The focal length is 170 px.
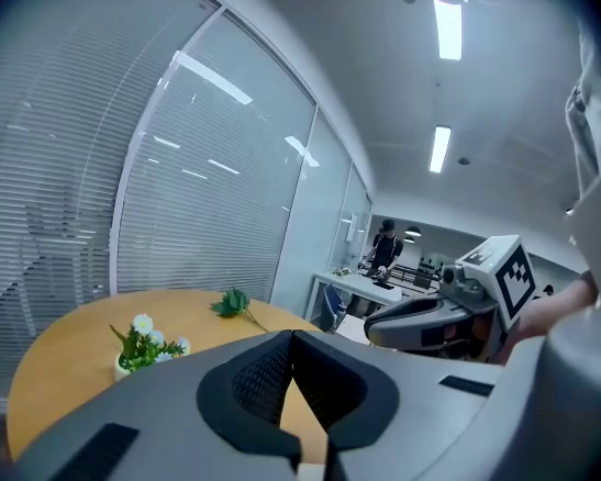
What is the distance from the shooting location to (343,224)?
2.608 meters

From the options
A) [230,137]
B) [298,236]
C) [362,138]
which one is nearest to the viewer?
[230,137]

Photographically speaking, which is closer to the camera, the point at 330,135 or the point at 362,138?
the point at 330,135

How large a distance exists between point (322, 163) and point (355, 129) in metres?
1.295

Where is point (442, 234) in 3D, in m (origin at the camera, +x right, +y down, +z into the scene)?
(4.408, -0.258, 4.341)

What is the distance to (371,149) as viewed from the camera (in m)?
3.217

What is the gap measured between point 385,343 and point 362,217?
362.4cm

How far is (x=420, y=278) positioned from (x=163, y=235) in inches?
203.70

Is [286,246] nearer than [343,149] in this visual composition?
Yes

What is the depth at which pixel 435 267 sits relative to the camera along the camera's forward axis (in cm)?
439.7

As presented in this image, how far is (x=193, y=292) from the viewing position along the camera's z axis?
2.406ft

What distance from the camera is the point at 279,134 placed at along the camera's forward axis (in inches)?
45.67

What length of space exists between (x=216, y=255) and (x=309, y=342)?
3.239 ft

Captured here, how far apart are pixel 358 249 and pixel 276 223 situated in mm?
2884

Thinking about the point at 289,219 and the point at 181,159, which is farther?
the point at 289,219

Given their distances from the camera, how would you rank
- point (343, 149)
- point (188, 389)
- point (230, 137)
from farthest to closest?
1. point (343, 149)
2. point (230, 137)
3. point (188, 389)

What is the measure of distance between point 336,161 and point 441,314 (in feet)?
7.252

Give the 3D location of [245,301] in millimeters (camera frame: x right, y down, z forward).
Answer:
(-252, 281, 707)

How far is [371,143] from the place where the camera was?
3.020 meters

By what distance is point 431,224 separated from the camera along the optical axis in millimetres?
3576

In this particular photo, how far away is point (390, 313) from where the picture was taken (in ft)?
0.599

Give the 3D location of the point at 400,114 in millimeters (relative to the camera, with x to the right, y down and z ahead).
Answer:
(1813, -2291, 2398)

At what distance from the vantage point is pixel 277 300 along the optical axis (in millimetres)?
1534
